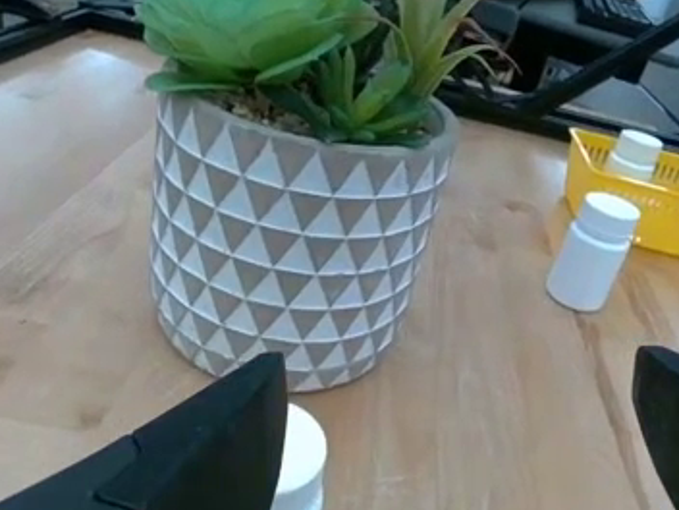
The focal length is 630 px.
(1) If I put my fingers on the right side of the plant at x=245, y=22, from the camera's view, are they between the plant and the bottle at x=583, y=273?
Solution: yes
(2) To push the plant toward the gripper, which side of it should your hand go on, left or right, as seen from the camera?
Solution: left
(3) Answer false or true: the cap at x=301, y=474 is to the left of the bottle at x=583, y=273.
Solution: true
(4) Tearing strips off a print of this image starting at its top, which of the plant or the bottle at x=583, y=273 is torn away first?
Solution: the plant
